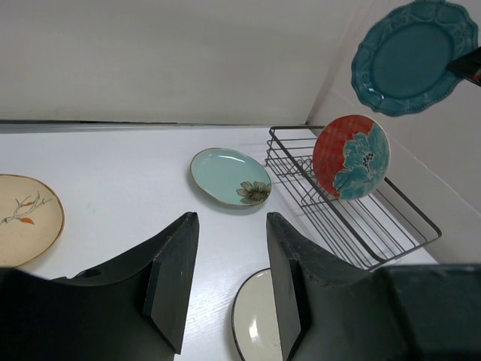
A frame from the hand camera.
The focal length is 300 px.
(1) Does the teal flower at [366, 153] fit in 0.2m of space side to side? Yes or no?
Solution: yes
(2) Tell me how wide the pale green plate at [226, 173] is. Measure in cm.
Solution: 19.8cm
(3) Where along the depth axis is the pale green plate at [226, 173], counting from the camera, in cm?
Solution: 71.7cm
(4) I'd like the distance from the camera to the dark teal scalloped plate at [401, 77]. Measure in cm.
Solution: 53.3cm
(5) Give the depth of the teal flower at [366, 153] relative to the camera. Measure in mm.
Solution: 703mm
